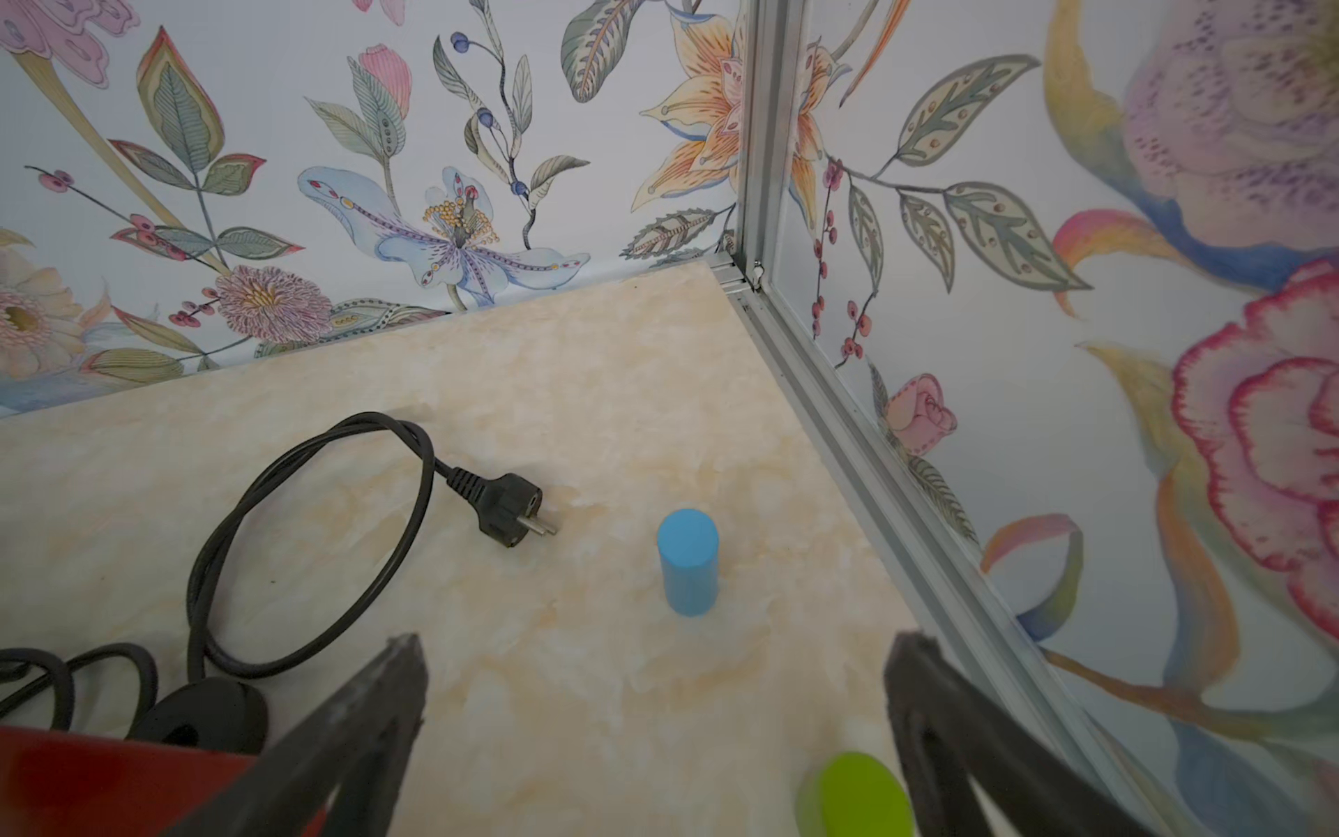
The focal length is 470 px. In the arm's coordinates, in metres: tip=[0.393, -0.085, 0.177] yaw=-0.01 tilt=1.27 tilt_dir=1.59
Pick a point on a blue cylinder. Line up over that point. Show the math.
Blue cylinder: pixel (685, 538)
Where the gripper would land: (682, 803)
Offset right in the image ≈ 0.006 m
Offset up in the image ≈ 0.086 m
Image right, in the arm's axes = (cos(yaw), sin(yaw)) = (cos(-0.01), sin(-0.01)) = (1.000, -0.010)
Image up, in the arm's axes = (-sin(yaw), cos(yaw)) = (0.010, 1.000)
Move = offset right × image right + offset up × image up = 0.006 × (1.000, -0.010) + 0.086 × (0.010, 1.000) = (0.007, 0.086) m
New position = tip + move = (0.393, -0.085) + (0.007, 0.086) = (0.400, 0.001) m
Length of the move = √(0.007² + 0.086²) = 0.086 m
Already lined up (within 0.02 m)? 0.086 ≥ 0.02, so no
